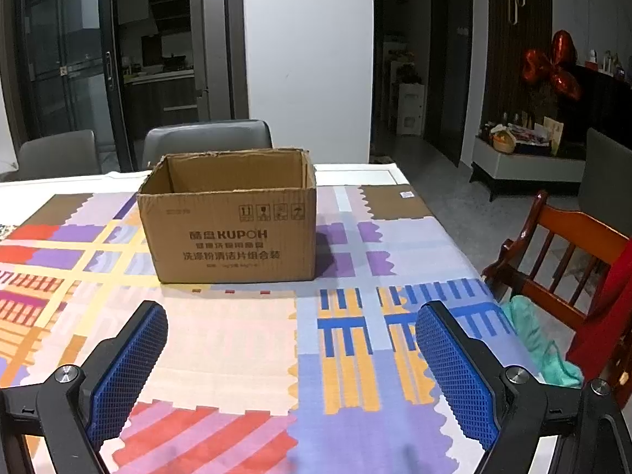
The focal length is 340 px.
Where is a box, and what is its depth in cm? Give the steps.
Pixel: (227, 216)
Edge pixels: (141, 220), (316, 213)
Span in the image = √((316 - 141)² + (220 - 213)²) = 175 px
Physical span ≈ 23.2 cm
Distance from the camera = focal length · physical span / span in the image = 340 · 23.2 / 175 = 45.1 cm
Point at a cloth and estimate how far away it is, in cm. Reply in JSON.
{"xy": [559, 372], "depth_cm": 39.1}
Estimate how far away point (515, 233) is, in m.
1.853
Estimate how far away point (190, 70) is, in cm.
332.6
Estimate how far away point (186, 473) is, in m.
0.232
